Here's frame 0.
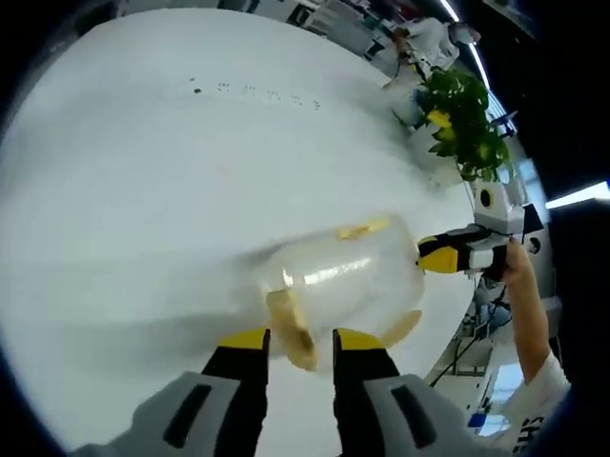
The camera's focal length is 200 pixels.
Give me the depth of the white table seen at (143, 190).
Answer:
14.5 centimetres.
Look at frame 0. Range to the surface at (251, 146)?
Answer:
21.8 centimetres.
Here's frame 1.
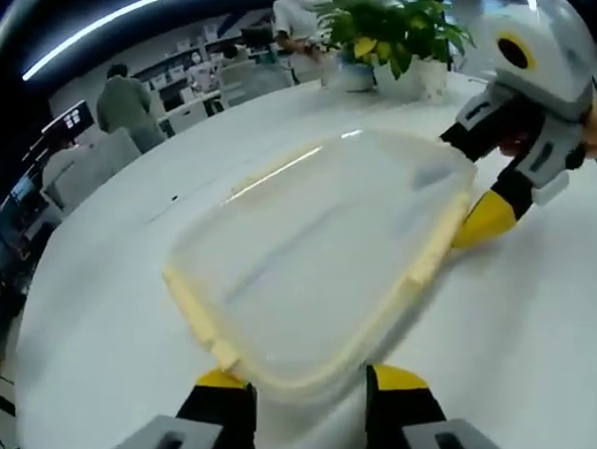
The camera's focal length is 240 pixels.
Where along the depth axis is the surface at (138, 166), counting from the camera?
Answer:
64.0 centimetres.
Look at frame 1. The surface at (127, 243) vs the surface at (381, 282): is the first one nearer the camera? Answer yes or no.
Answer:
No.
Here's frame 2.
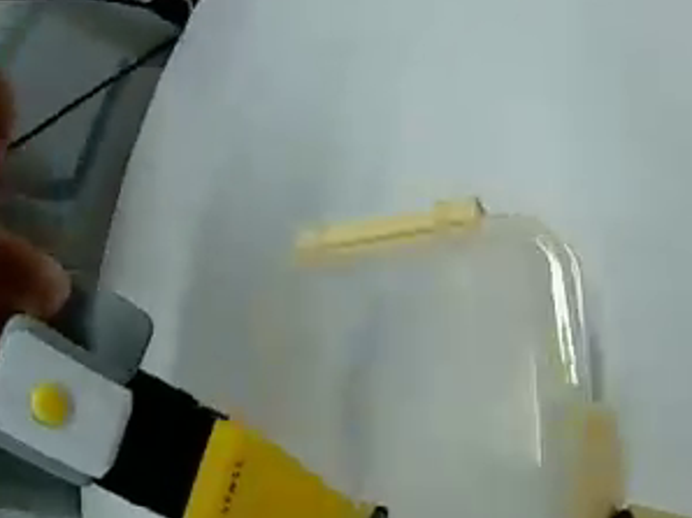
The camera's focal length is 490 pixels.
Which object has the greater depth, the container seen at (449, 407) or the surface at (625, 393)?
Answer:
The container seen at (449, 407).
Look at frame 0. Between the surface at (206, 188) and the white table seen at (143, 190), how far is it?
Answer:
6.7 centimetres.
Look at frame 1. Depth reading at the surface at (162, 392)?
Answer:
12.1 centimetres.
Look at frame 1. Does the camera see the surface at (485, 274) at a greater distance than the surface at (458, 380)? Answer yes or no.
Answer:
Yes.
